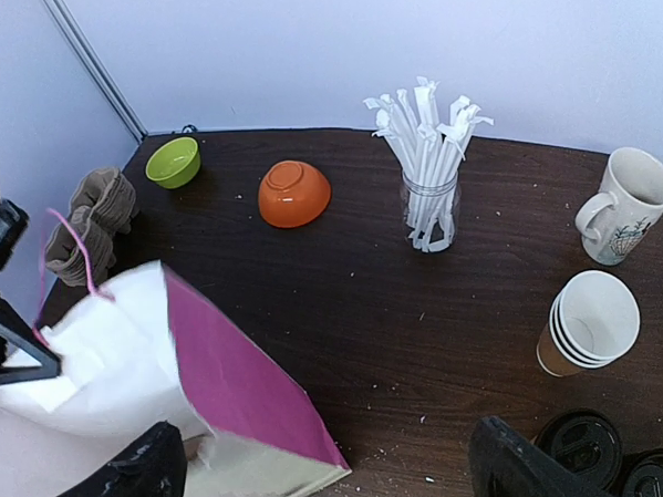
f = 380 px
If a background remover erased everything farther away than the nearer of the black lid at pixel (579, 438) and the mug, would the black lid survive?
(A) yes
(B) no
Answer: A
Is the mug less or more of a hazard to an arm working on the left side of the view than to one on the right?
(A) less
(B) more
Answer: A
